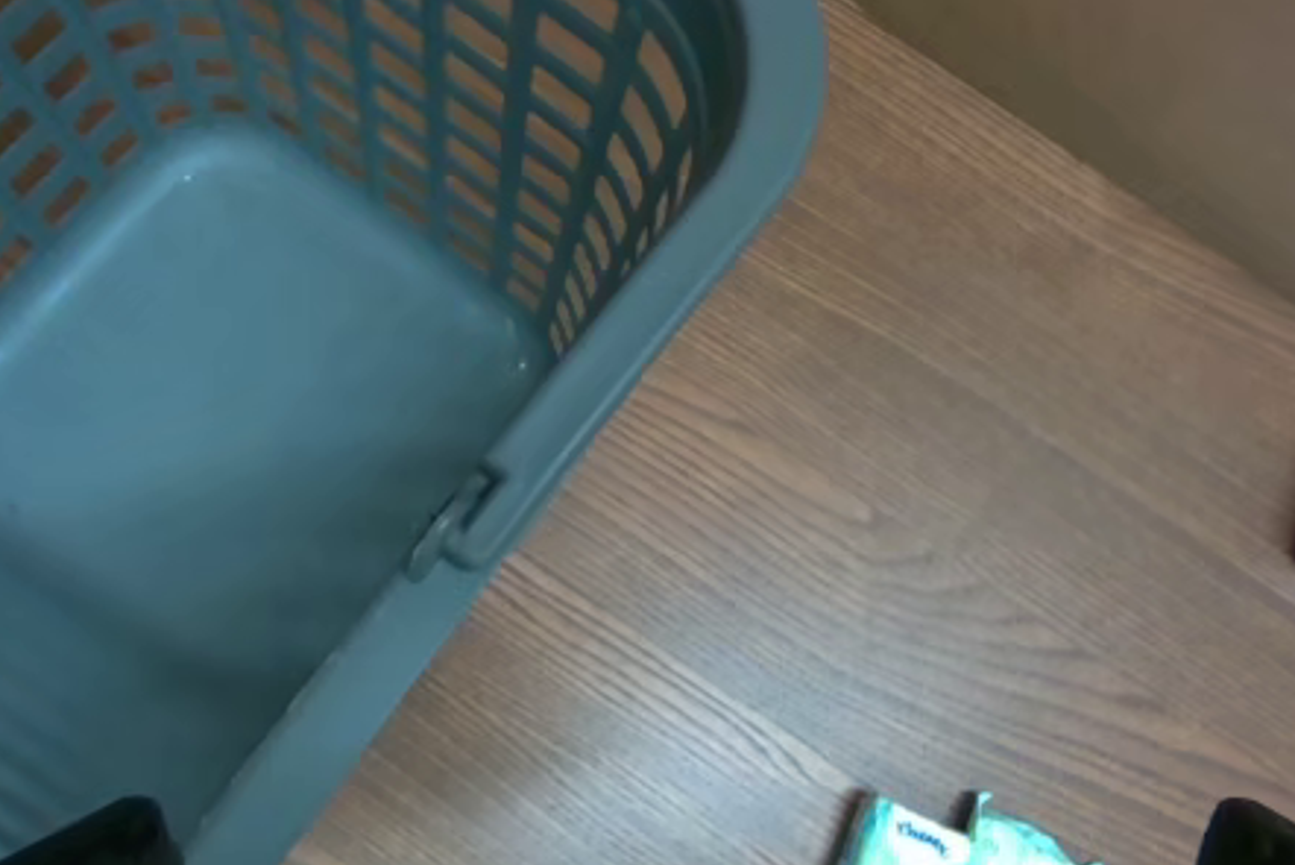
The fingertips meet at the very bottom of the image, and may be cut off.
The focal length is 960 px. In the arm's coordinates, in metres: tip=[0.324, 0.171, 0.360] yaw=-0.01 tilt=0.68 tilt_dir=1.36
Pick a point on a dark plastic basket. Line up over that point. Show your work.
Dark plastic basket: pixel (209, 271)
Spot straight below the gripper: (518, 747)
Error right in the image: about -0.152 m
Error up in the image: about 0.215 m
Image right, in the arm's axes = (cos(yaw), sin(yaw)) = (cos(-0.01), sin(-0.01)) = (1.000, -0.010)
Image up, in the arm's axes = (-sin(yaw), cos(yaw)) = (0.010, 1.000)
Move = error right * image right + error up * image up = -0.152 * (1.000, -0.010) + 0.215 * (0.010, 1.000) = (-0.150, 0.217) m
Target = tip + move = (0.324, 0.171) + (-0.150, 0.217) = (0.174, 0.388) m
Distance to move = sqrt((-0.150)^2 + 0.217^2) = 0.264 m
Lined up to begin with (within 0.02 m)? 0.264 >= 0.02, so no
